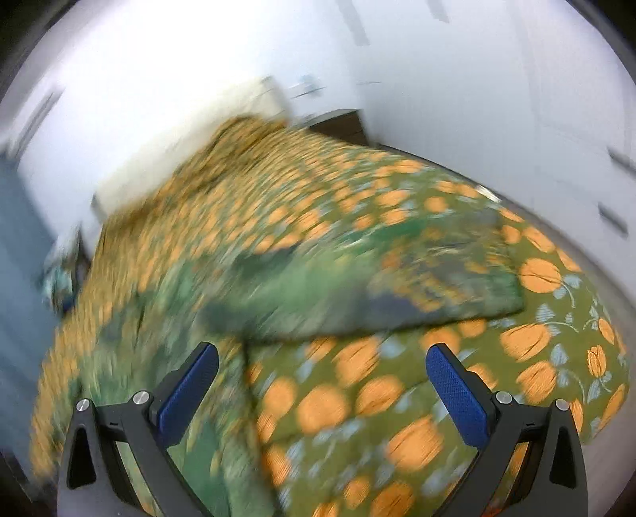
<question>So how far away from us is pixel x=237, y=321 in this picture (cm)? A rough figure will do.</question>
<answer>28 cm</answer>
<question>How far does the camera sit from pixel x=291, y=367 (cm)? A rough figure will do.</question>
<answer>23 cm</answer>
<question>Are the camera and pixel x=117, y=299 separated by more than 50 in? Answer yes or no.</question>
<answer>no</answer>
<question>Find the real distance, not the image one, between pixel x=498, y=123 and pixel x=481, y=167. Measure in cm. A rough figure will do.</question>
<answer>32 cm</answer>
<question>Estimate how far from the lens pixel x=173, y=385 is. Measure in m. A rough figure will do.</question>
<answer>0.07 m</answer>
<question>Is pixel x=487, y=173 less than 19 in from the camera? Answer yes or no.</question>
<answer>no</answer>
